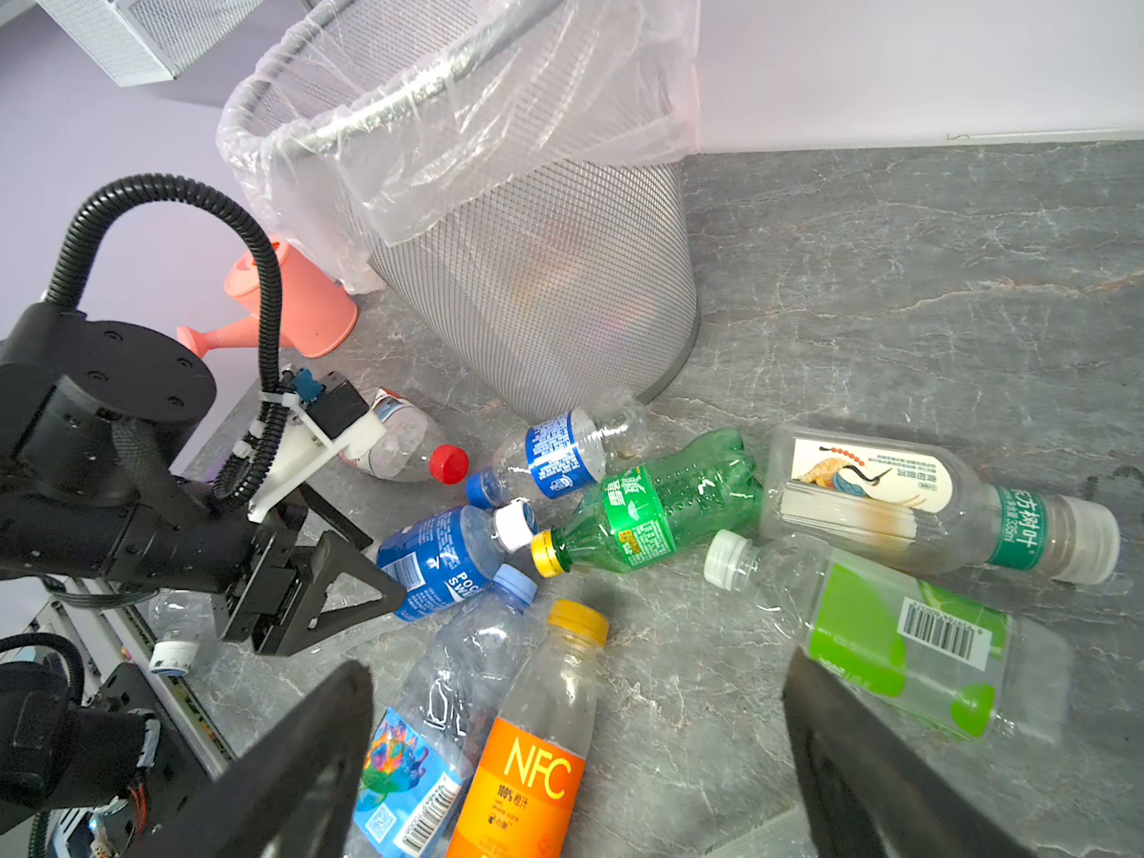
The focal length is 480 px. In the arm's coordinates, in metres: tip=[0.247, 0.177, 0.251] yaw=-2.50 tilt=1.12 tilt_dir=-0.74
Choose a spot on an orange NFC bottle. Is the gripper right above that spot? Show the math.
Orange NFC bottle: at (536, 773)
Where the gripper would land: (723, 745)
Gap right in the image ≈ -0.093 m
Gap up in the image ≈ -0.012 m
Image right, in the arm's axes = (cos(yaw), sin(yaw)) = (cos(-2.50), sin(-2.50)) = (-0.801, -0.598)
Image up, in the arm's axes = (-sin(yaw), cos(yaw)) = (0.598, -0.801)
Move = gap right · image right + gap up · image up = -0.093 · (-0.801, -0.598) + (-0.012) · (0.598, -0.801) = (0.067, 0.065) m
New position = tip + move = (0.247, 0.177) + (0.067, 0.065) = (0.314, 0.242) m
Distance to move = √(0.067² + 0.065²) = 0.093 m
Lined up (within 0.02 m)? 0.093 ≥ 0.02, so no
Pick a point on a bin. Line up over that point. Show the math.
Bin: at (536, 297)
Where the gripper would land: (723, 745)
Gap right in the image ≈ -0.059 m
Gap up in the image ≈ 0.219 m
Image right, in the arm's axes = (cos(yaw), sin(yaw)) = (cos(-2.50), sin(-2.50)) = (-0.801, -0.598)
Image up, in the arm's axes = (-sin(yaw), cos(yaw)) = (0.598, -0.801)
Move = gap right · image right + gap up · image up = -0.059 · (-0.801, -0.598) + 0.219 · (0.598, -0.801) = (0.178, -0.140) m
New position = tip + move = (0.247, 0.177) + (0.178, -0.140) = (0.425, 0.037) m
Distance to move = √(0.178² + (-0.140)²) = 0.226 m
Lined up already (within 0.02 m)? 0.226 ≥ 0.02, so no
